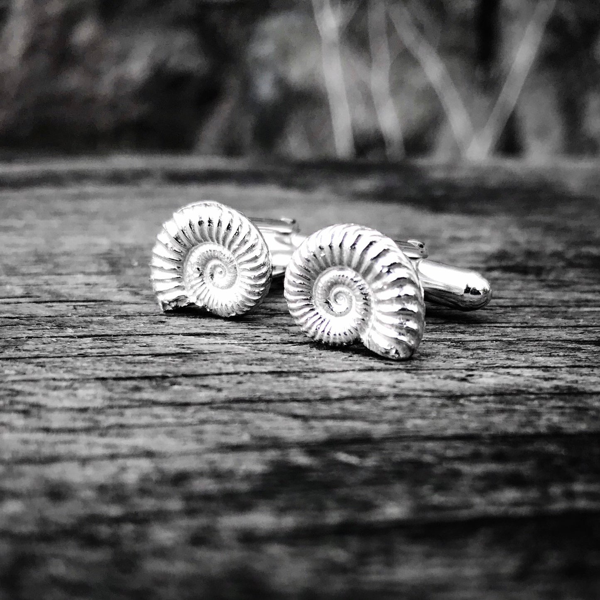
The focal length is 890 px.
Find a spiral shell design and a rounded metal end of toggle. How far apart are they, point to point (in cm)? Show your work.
Spiral shell design: pixel (356, 291), depth ≈ 9.7 cm
Rounded metal end of toggle: pixel (454, 285), depth ≈ 10.4 cm
Difference in the image plane ≈ 1.2 cm
Depth difference = 10.4 - 9.7 = 0.7 cm
Distance = √(difference in the image plane² + depth difference²) = √(1.2² + 0.7²) = 1.4 cm
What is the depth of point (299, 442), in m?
0.080
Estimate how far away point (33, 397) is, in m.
0.085
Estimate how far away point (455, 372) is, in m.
0.092
